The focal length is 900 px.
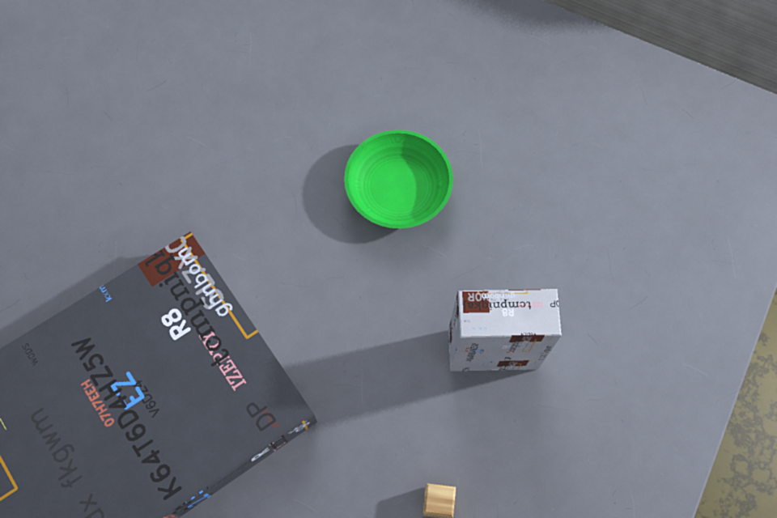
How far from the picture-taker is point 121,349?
64.4 centimetres

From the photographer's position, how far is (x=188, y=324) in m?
0.651

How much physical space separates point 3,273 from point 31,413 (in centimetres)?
12.8

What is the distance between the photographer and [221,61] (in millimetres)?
762

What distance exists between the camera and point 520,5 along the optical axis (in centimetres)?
78.3

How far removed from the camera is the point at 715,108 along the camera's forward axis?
74.9 cm

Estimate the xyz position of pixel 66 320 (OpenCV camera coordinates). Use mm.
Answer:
(-234, 44, 652)

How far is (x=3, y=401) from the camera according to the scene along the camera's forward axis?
24.84 inches

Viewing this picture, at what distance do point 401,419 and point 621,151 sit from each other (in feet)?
0.934

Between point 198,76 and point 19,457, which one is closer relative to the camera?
point 19,457

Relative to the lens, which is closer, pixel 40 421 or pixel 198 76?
pixel 40 421

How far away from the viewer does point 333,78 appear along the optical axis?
75.7 centimetres

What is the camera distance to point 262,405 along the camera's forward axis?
0.631m

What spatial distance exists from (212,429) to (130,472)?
2.42 inches

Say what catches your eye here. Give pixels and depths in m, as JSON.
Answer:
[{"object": "block", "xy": [439, 501], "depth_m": 0.617}]

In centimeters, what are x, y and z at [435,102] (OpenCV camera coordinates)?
(3.9, -13.1, 74.9)

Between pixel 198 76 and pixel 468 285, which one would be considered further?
pixel 198 76
